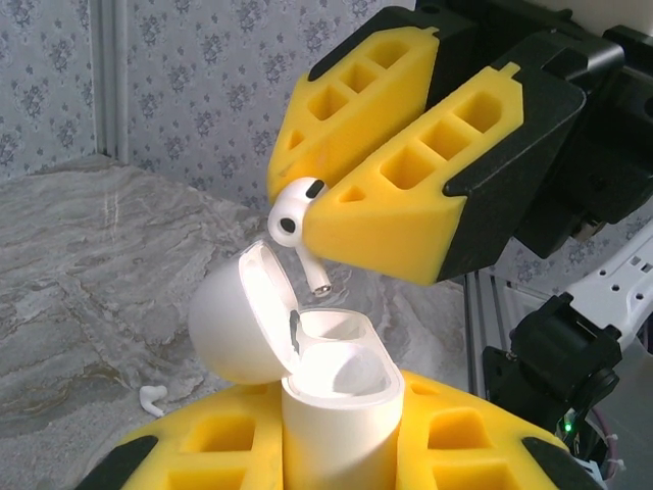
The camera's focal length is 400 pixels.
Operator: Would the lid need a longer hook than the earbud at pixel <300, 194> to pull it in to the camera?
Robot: no
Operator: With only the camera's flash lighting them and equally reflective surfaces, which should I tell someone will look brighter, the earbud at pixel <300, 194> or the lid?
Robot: the lid
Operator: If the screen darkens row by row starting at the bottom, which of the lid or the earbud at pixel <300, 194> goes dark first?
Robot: the lid
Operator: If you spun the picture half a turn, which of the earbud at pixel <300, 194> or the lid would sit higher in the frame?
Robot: the lid
